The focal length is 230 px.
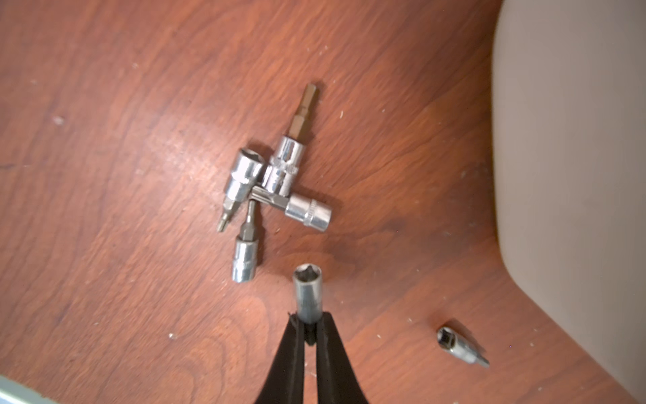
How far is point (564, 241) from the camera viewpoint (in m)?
0.07

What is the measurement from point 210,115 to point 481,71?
0.10 m

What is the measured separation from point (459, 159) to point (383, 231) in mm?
42

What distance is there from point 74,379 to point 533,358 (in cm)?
26.1

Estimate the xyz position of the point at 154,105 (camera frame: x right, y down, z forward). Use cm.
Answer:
(-5.7, -3.1, 8.2)

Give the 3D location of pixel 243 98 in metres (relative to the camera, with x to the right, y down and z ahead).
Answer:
(-0.025, -0.034, 0.083)

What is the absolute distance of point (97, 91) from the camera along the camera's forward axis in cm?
8.0

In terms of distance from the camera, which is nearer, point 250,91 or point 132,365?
point 250,91

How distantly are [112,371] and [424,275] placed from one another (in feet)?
0.56

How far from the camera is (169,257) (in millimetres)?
102

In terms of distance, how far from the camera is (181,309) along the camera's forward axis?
4.39 inches

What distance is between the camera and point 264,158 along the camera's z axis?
89mm

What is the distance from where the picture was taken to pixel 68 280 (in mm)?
104

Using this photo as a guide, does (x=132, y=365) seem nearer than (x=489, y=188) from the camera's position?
No

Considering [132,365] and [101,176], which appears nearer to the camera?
[101,176]

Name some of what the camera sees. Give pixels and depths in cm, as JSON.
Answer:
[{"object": "reddish-brown desktop", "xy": [140, 104], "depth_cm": 8.2}]

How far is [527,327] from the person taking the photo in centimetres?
12.6

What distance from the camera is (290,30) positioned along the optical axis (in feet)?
0.25
